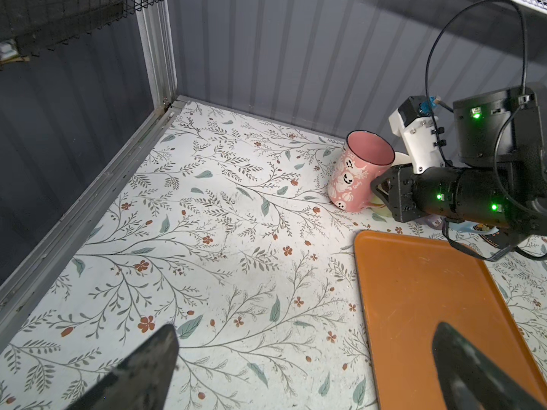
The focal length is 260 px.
What is the current distance between the fingertips and the pink mug (centimetres)?
35.4

how far forward along the gripper's axis is the orange tray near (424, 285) relative to the finger tips
(Unit: centimetres)
26.3

Left or right of the gripper: the orange tray?
right

